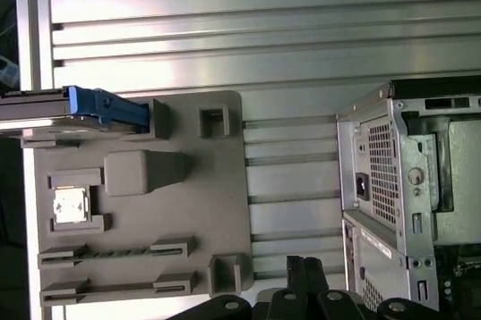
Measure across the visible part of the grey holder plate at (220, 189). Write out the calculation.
Real size ≈ 21.3 cm
Edges: (37, 204), (246, 191)
Apparent size = √((246 - 37)² + (204 - 191)²) = 209 px
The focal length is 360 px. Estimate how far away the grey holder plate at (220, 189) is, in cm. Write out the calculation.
Distance from the camera = focal length · real size / apparent size = 360 · 21.3 / 209 = 36.7 cm
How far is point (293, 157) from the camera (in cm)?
37.0
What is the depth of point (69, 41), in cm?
37.0
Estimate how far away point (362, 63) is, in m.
0.375
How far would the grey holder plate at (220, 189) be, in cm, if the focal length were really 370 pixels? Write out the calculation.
Distance from the camera = focal length · real size / apparent size = 370 · 21.3 / 209 = 37.7 cm
